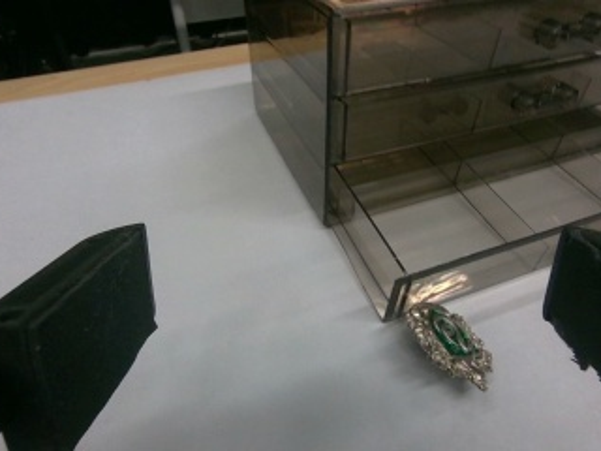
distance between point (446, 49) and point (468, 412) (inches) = 5.6
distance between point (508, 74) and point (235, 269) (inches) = 6.2
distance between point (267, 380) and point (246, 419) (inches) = 0.6
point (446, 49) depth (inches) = 6.6
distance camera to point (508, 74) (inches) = 7.4
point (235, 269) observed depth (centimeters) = 19.4
